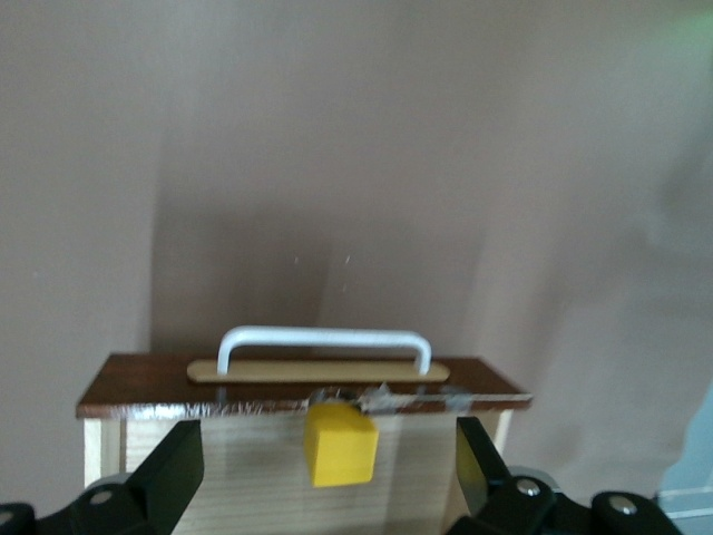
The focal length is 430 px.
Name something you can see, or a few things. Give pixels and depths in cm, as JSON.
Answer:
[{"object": "block", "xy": [339, 444], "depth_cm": 31.7}]

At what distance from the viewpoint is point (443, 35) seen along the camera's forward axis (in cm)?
41.9

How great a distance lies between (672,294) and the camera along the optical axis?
24.17 inches

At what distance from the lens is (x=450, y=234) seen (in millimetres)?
488

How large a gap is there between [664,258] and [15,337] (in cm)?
76.9

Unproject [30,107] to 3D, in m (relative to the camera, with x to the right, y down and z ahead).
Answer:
(-0.268, -0.132, 0.348)

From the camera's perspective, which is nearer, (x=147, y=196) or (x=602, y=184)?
(x=147, y=196)

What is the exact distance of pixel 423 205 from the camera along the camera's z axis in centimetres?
46.8

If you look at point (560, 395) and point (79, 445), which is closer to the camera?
point (79, 445)

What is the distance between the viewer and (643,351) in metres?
0.63

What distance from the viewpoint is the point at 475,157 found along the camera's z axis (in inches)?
18.40

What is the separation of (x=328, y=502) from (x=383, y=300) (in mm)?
211

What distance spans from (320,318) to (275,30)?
28.4cm

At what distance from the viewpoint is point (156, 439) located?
0.34m

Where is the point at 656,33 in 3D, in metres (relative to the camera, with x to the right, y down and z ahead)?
(0.335, -0.265, 0.481)

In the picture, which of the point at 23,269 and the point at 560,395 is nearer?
the point at 23,269

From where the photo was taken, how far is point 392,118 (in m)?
0.43

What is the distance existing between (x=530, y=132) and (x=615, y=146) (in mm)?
122
